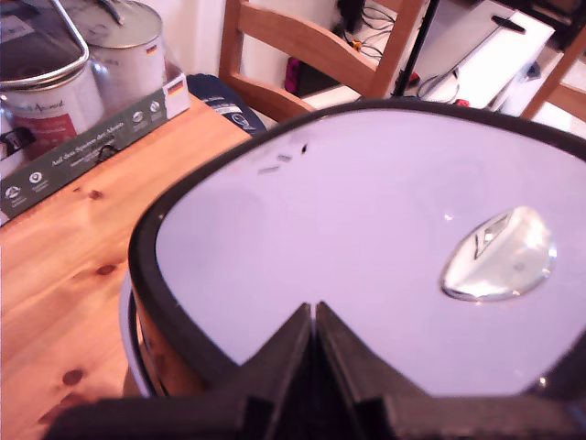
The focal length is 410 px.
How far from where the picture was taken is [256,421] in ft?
0.203

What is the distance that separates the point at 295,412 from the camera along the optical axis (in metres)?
0.095

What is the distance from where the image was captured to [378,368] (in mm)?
89

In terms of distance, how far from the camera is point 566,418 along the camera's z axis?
53 millimetres

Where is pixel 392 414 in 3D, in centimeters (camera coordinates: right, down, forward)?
(1.3, 2.6, 5.4)

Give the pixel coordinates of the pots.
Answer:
[56, 82]

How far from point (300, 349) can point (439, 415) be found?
0.165ft

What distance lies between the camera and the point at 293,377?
3.57 inches

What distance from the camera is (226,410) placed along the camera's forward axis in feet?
0.184

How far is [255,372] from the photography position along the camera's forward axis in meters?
0.088

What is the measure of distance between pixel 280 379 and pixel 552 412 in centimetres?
4.9

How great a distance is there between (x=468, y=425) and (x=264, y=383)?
0.141ft

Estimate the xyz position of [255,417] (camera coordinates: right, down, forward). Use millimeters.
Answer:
(-6, 29, 61)

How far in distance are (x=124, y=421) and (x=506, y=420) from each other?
0.162 ft

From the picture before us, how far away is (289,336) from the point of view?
106mm
